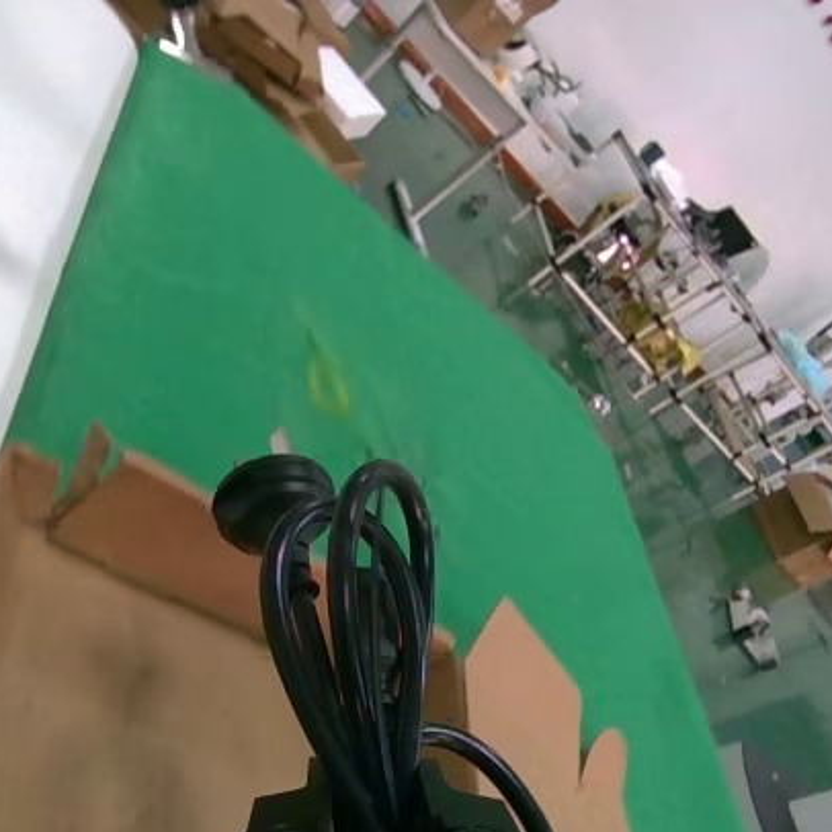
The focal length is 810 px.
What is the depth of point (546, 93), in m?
2.60
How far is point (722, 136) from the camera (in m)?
4.85
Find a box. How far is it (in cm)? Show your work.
Location: (814, 552)
Endpoints: (781, 489), (831, 576)
Size in pixels = sqrt((831 - 781)^2 + (576 - 489)^2) = 100 px
Real size ≈ 59.4 cm
Depth = focal length * real size / size in pixels = 810 * 59.4 / 100 = 481.1 cm
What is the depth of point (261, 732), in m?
0.32
